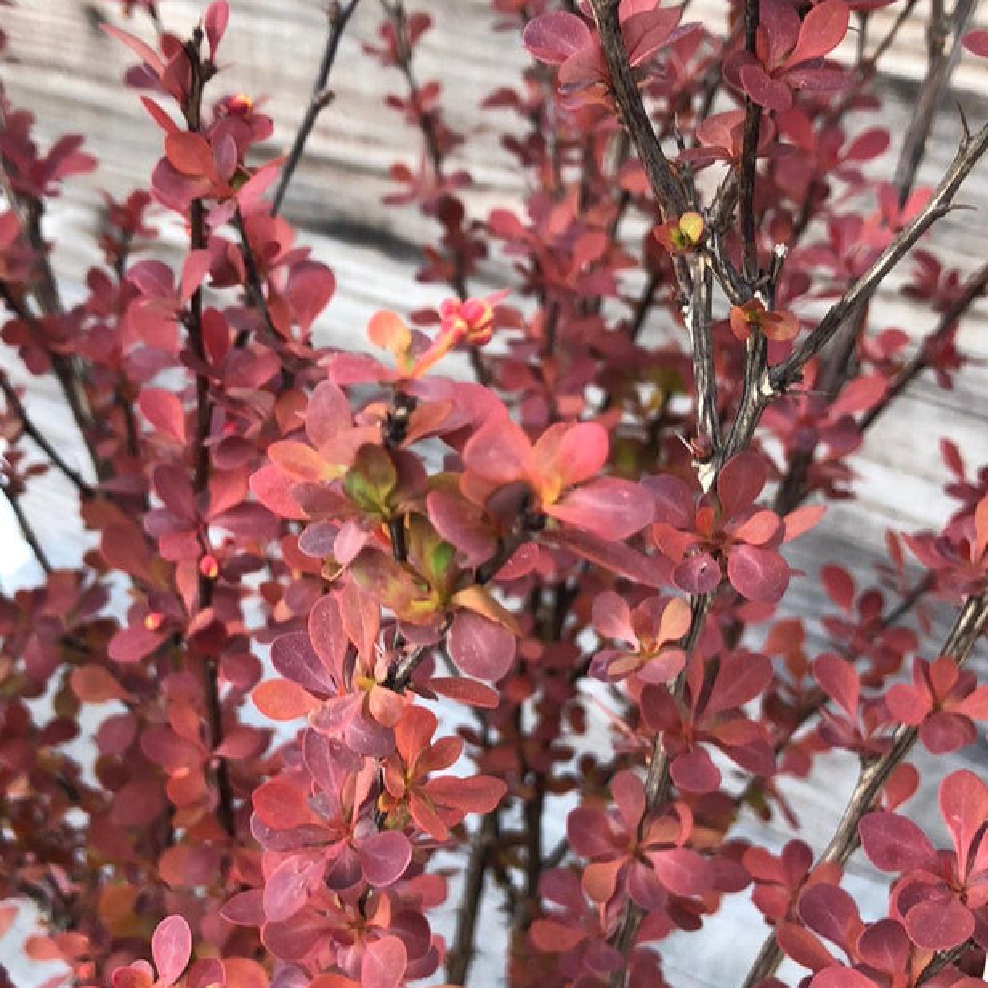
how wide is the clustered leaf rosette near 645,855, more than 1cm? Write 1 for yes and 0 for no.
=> 1
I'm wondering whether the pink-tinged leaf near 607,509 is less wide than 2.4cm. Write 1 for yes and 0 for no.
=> 1
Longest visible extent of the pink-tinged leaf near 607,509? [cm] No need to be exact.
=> 2cm.
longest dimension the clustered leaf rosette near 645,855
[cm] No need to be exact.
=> 4cm.
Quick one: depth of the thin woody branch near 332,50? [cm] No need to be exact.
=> 50cm.
